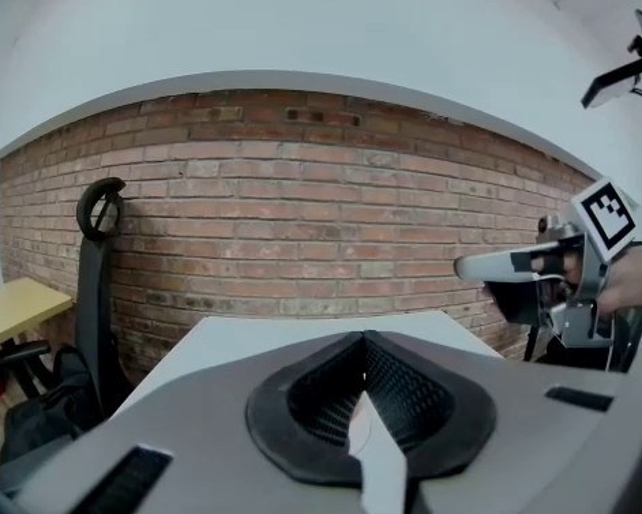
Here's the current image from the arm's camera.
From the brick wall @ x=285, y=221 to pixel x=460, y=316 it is 730 mm.
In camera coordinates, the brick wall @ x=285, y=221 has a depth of 602 mm.
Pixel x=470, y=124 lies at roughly 543 mm from the camera.
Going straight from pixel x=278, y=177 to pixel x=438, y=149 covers 533 mm.
